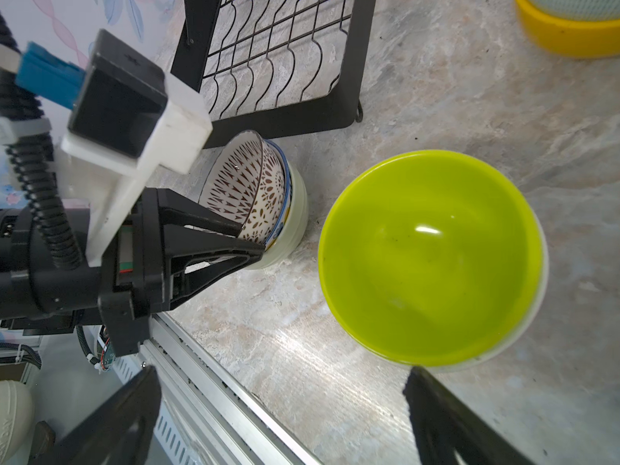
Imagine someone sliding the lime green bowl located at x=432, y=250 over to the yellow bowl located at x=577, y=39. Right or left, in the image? Right.
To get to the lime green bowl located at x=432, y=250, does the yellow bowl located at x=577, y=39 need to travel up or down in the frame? Down.
